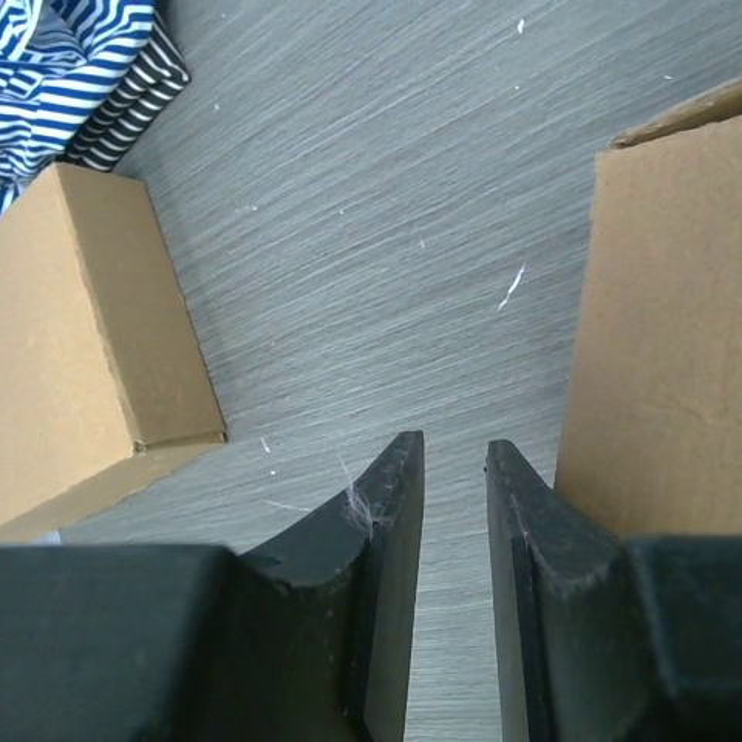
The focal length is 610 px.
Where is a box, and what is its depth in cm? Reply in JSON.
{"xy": [88, 394], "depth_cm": 35.1}
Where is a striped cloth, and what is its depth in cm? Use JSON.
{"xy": [44, 61], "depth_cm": 36.3}
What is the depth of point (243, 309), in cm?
37.6
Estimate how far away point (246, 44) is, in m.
0.361
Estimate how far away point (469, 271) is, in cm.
30.5
